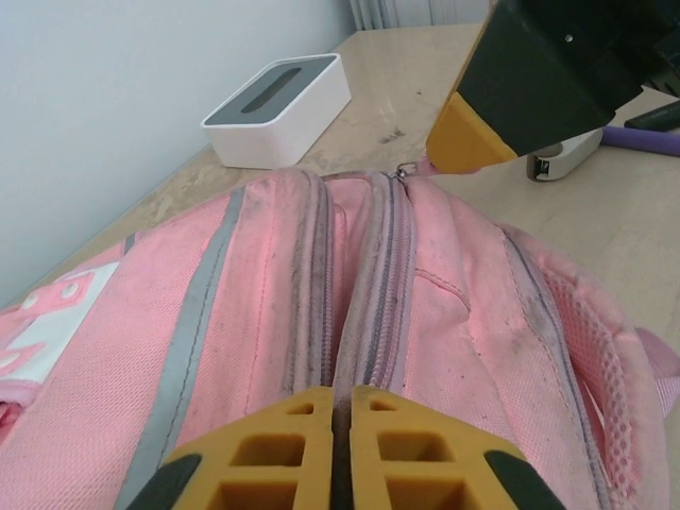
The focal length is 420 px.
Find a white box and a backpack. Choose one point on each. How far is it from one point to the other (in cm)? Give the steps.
White box: pixel (274, 117), depth ≈ 45.9 cm
Backpack: pixel (303, 281), depth ≈ 15.3 cm
Difference across the image ≈ 17.1 cm
Depth difference = 45.9 − 15.3 = 30.6 cm
Distance = √(difference across the image² + depth difference²) = √(17.1² + 30.6²) = 35.1 cm
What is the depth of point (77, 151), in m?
0.535
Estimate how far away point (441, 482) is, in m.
0.059
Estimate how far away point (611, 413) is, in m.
0.136
